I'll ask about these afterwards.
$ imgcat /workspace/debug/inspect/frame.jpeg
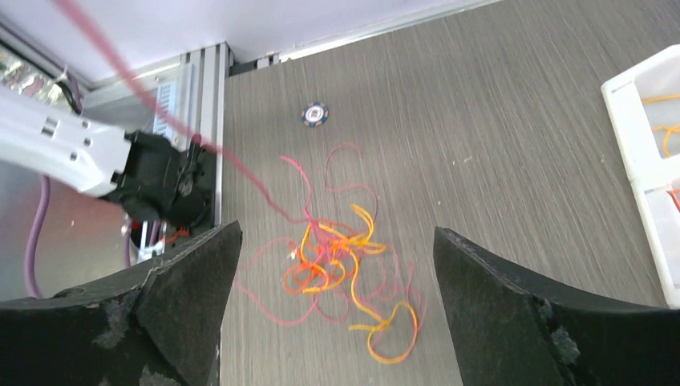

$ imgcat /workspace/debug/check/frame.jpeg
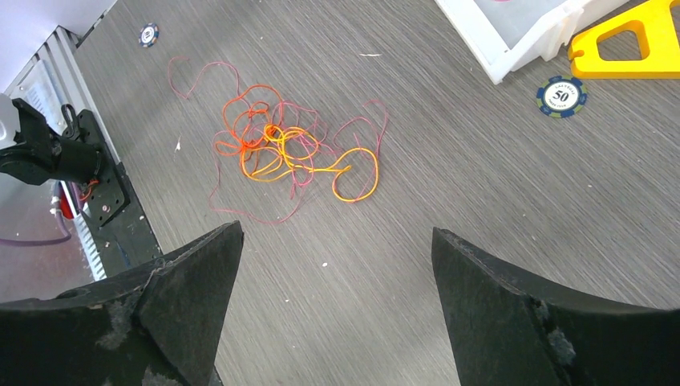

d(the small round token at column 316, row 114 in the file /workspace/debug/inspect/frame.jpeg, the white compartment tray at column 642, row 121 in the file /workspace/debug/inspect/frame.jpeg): 38.0 cm
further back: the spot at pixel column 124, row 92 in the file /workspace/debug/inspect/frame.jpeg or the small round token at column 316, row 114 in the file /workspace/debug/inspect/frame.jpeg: the spot at pixel column 124, row 92 in the file /workspace/debug/inspect/frame.jpeg
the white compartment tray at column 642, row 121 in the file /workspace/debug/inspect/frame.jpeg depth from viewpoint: 35.1 cm
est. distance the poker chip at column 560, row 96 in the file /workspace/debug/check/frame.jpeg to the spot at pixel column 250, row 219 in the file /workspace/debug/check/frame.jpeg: 35.3 cm
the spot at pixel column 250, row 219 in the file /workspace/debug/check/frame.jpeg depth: 42.6 cm
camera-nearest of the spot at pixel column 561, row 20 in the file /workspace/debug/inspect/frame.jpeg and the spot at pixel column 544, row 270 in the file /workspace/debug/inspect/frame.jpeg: the spot at pixel column 544, row 270 in the file /workspace/debug/inspect/frame.jpeg
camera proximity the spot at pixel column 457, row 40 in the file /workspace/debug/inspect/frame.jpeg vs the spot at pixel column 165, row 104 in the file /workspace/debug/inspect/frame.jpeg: the spot at pixel column 457, row 40 in the file /workspace/debug/inspect/frame.jpeg
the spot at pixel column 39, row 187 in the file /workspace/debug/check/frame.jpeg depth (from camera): 59.2 cm
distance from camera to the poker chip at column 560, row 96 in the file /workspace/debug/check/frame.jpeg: 31.5 cm
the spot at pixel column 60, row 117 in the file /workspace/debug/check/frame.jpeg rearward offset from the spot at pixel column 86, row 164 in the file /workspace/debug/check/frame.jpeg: 8.4 cm
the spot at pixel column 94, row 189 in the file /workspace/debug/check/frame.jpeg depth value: 52.8 cm
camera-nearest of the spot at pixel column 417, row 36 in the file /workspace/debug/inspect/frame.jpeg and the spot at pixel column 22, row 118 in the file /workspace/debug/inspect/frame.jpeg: the spot at pixel column 22, row 118 in the file /workspace/debug/inspect/frame.jpeg
